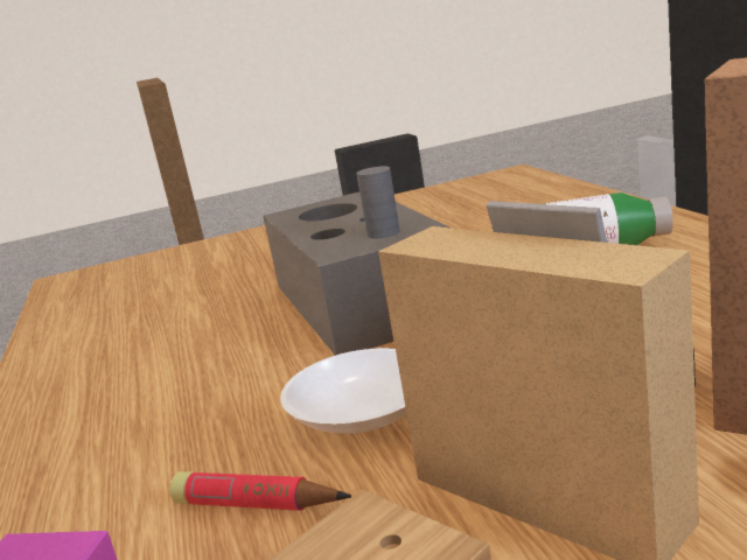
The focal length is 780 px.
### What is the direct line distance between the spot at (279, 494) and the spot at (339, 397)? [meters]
0.106

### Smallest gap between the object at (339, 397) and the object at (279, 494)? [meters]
0.038

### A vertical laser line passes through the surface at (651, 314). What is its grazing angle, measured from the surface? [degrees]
0

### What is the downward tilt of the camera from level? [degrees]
19

